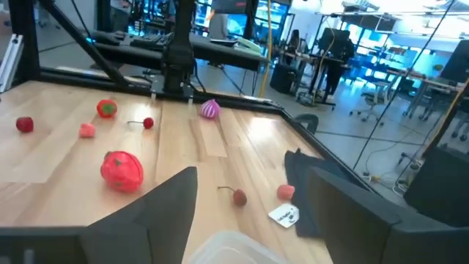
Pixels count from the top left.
> With 0.1 m more along my pointing direction, would I still be short of the white tag at pixel (284, 215)? Answer yes or no.
yes
> Based on the wrist camera, what up or down move of the end effector aligns it with the white tag at pixel (284, 215), in m?
Shift 0.182 m down to line up.
> How far do I shift left or right to line up with the white tag at pixel (284, 215), in m?
Something like 0.067 m to the right.
